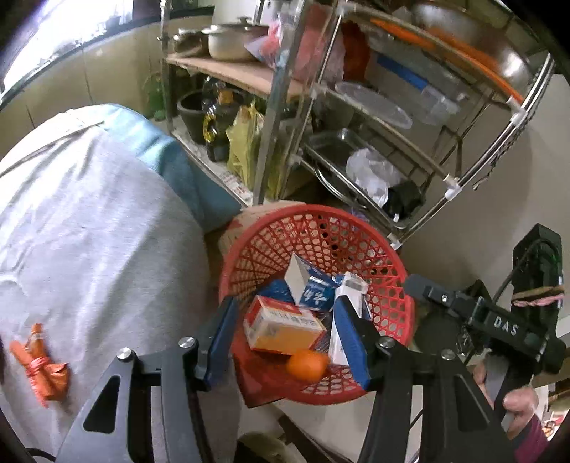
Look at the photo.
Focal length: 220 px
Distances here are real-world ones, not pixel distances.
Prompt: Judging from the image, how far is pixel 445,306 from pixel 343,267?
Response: approximately 8.6 in

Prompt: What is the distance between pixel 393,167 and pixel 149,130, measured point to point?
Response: approximately 21.5 in

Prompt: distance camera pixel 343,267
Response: approximately 13.5 in

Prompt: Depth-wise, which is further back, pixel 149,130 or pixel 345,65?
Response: pixel 345,65

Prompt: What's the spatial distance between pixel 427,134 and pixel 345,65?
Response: approximately 11.4 in

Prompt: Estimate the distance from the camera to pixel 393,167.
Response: approximately 19.6 in

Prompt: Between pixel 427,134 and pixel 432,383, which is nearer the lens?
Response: pixel 432,383

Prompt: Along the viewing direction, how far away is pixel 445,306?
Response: approximately 4.9 in

